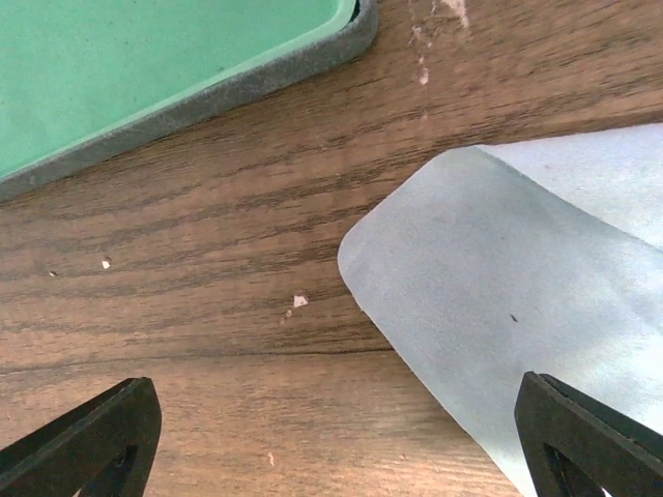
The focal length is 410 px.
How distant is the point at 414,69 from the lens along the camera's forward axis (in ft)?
0.33

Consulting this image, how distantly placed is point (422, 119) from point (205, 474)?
0.425ft

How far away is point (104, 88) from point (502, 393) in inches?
5.75

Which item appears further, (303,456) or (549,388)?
(303,456)

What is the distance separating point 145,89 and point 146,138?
0.61 inches

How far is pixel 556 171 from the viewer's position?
9.4 cm

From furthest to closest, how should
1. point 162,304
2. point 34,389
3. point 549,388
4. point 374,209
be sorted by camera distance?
1. point 34,389
2. point 162,304
3. point 374,209
4. point 549,388

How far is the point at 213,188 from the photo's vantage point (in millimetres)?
120

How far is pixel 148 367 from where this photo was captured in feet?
0.44

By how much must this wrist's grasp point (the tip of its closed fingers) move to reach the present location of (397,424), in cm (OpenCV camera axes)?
(1.7, 1.3, 1.8)

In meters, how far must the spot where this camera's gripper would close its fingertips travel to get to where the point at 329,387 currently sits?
0.02

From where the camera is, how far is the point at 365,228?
0.357 feet

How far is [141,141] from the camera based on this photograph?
4.72 inches

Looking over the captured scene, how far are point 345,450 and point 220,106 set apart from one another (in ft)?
0.34

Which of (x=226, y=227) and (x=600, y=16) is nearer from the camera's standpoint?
(x=600, y=16)

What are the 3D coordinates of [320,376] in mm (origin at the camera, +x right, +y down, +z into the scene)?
(-4, 36, 118)

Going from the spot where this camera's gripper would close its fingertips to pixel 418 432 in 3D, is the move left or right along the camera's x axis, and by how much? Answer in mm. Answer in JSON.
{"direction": "right", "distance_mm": 22}

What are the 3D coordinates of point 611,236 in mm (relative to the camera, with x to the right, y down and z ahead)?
(64, -4, 93)

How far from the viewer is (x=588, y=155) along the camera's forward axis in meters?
0.09

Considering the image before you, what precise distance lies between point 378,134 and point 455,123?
0.02 metres

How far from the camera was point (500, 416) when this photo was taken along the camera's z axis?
4.12 inches

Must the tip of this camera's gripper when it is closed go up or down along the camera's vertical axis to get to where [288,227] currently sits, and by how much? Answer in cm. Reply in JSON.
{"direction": "up", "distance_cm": 4.2}

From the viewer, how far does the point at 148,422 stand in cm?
9.1

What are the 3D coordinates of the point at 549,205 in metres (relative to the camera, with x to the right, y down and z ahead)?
(0.051, -0.011, 0.096)

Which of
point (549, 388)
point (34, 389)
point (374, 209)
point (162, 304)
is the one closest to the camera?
point (549, 388)

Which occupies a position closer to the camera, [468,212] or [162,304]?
[468,212]

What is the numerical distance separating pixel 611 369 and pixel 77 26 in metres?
0.18
